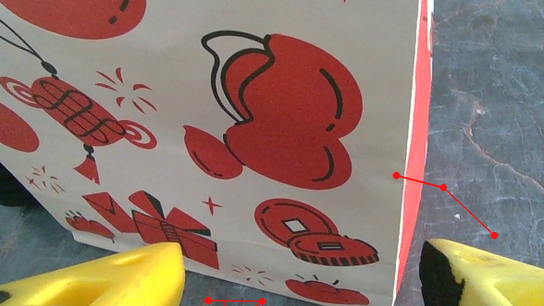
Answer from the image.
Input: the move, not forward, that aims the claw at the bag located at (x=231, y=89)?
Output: 17 millimetres to the left; 39 millimetres up
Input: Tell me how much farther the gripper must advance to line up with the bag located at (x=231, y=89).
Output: About 20 millimetres
